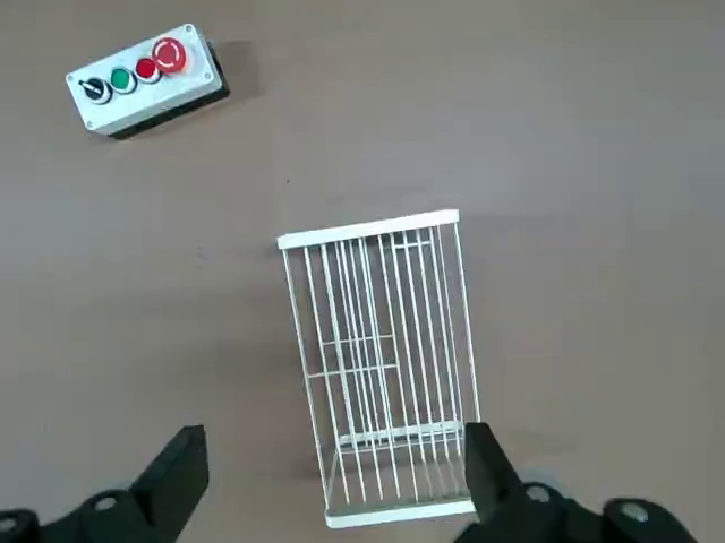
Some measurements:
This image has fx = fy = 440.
If I'm looking through this camera, how far away is point x=199, y=264 in m?
0.608
what depth is point x=59, y=273 at
I need it in m.
0.613
Depth estimate for point x=525, y=33, please. I need it in m.
0.564
